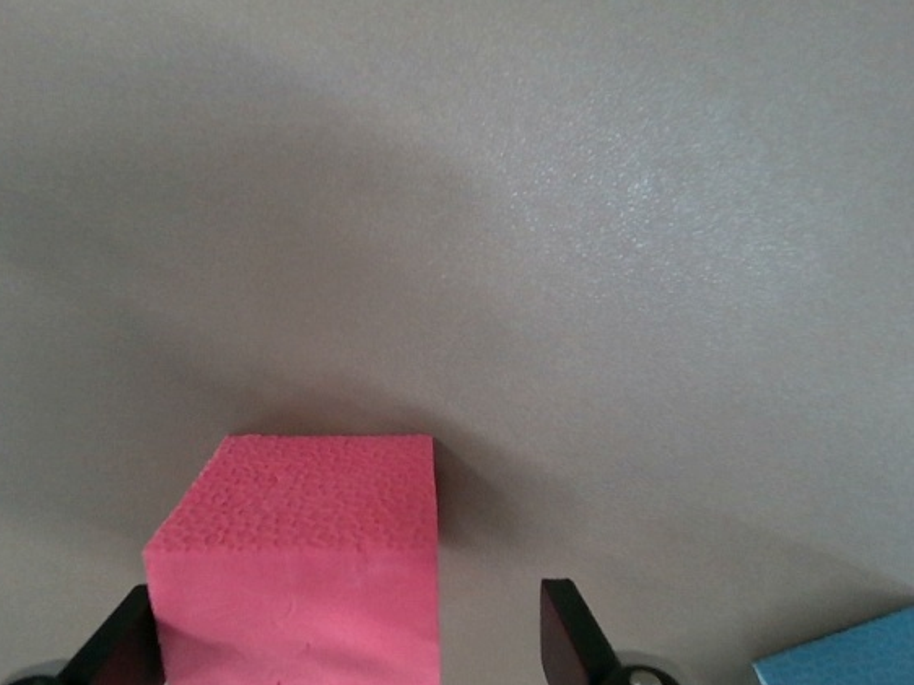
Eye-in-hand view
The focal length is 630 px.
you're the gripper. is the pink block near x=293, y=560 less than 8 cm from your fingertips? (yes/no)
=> yes
